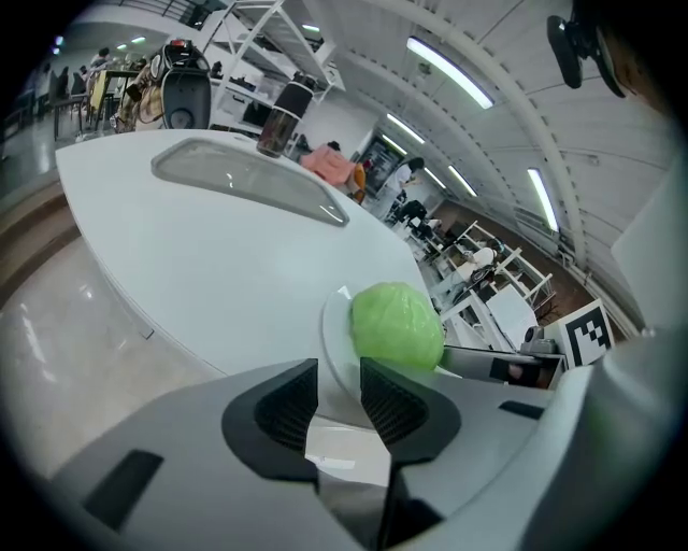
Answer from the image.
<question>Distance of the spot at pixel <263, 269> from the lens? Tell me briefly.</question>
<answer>I'd estimate 14.4 cm.</answer>
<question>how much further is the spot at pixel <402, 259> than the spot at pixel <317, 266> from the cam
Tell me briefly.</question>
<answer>Around 23.3 cm deeper.</answer>
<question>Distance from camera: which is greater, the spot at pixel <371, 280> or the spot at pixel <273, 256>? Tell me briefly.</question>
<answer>The spot at pixel <371, 280> sits farther back.</answer>
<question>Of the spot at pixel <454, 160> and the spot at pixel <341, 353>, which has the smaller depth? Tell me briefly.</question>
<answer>The nearer one is the spot at pixel <341, 353>.</answer>
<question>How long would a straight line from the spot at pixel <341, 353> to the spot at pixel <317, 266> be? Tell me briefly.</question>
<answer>About 10.4 cm.</answer>
